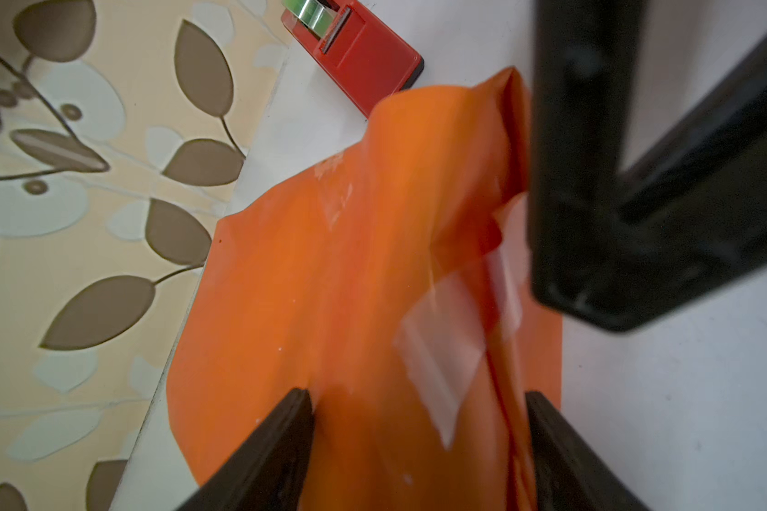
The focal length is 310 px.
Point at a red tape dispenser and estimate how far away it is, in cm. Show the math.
Position in the image: (366, 58)
Edge pixels: (318, 63), (373, 14)
Size in pixels = √((373 - 318)² + (63 - 14)²) = 74 px
Real size ≈ 4.8 cm
Depth = focal length × real size / size in pixels = 310 × 4.8 / 74 = 20.1 cm
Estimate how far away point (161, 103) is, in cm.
41.4
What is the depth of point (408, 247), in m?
0.077
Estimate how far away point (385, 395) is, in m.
0.073
